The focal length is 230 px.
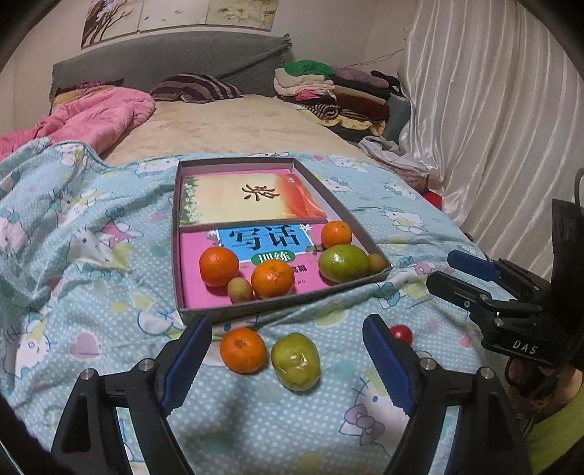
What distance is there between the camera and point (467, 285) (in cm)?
12.6

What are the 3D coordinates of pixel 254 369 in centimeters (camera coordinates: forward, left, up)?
(15.2, 2.9, -10.0)

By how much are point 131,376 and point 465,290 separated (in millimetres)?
196

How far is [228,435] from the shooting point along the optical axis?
0.361ft

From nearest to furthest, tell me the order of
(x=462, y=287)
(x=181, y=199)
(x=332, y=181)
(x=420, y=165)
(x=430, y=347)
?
(x=462, y=287) → (x=430, y=347) → (x=181, y=199) → (x=332, y=181) → (x=420, y=165)

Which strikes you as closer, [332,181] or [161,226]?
[161,226]

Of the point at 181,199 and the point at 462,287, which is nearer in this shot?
the point at 462,287

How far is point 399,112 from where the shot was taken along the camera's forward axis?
1.525m

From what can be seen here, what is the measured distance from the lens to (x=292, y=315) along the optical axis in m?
0.195

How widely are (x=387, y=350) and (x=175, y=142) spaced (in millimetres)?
636

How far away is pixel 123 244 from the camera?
0.207 meters

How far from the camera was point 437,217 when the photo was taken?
441 millimetres

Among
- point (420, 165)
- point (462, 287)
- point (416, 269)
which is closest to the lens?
point (462, 287)

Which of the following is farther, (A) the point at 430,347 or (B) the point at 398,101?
(B) the point at 398,101

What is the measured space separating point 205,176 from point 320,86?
1.500m

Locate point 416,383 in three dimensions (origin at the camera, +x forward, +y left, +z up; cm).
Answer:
(5.8, -4.4, -4.9)

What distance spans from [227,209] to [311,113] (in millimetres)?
1426

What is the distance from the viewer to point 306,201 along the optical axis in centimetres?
35.5

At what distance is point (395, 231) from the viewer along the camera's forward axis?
0.335 meters

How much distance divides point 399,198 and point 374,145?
3.952 ft

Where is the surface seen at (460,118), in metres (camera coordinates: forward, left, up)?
(1.113, -1.172, 0.860)

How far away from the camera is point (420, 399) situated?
0.165 ft

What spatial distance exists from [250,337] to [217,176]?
290 millimetres
